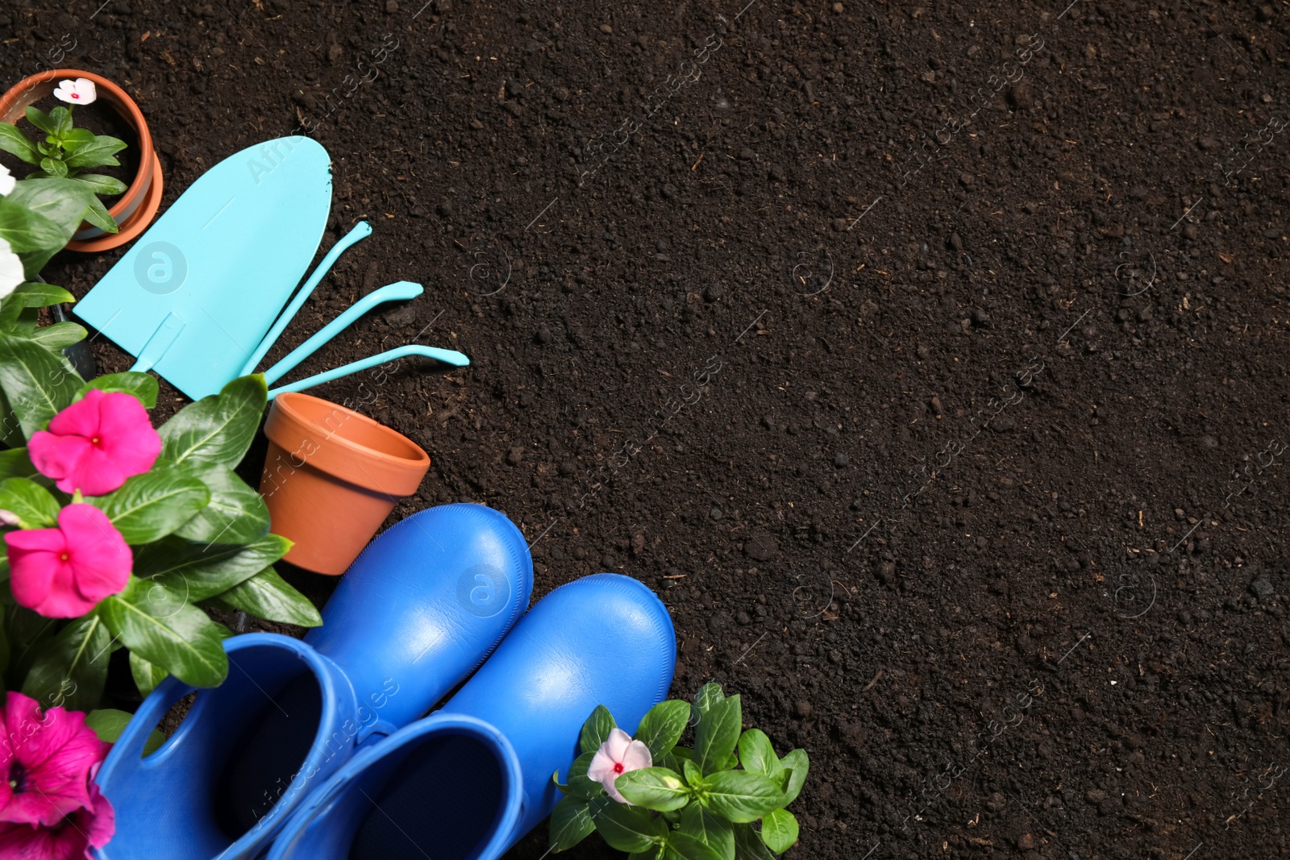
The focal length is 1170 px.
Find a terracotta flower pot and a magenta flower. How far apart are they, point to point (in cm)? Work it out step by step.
Terracotta flower pot: at (333, 479), depth ≈ 48.8 cm
Magenta flower: at (96, 444), depth ≈ 38.2 cm
Offset across the image ≈ 5.2 cm
Depth offset = 48.8 − 38.2 = 10.6 cm
Distance = √(offset across the image² + depth offset²) = √(5.2² + 10.6²) = 11.8 cm
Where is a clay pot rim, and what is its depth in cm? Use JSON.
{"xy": [343, 449], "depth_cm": 47.5}
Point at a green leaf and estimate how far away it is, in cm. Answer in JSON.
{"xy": [205, 565], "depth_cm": 41.4}
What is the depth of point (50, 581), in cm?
35.7
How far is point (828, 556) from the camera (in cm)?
54.0
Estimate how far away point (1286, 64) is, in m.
0.556
